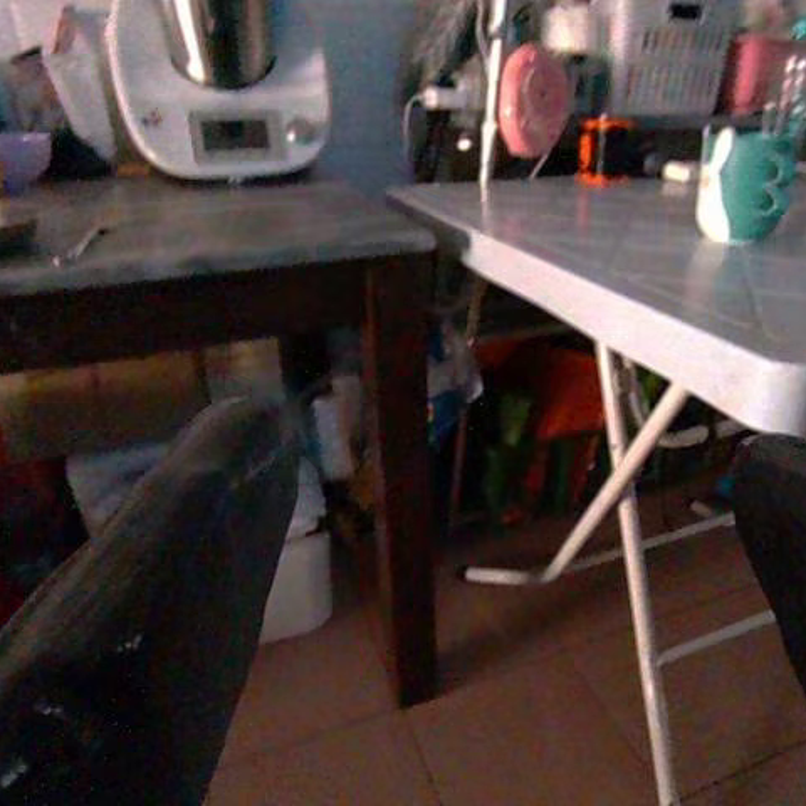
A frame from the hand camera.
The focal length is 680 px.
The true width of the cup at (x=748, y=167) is 8.0 centimeters.
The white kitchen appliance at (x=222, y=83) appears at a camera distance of 94.2 centimeters.
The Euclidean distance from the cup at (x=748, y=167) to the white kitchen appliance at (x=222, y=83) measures 71.8 centimeters.
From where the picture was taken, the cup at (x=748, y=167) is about 60.5 centimeters away.
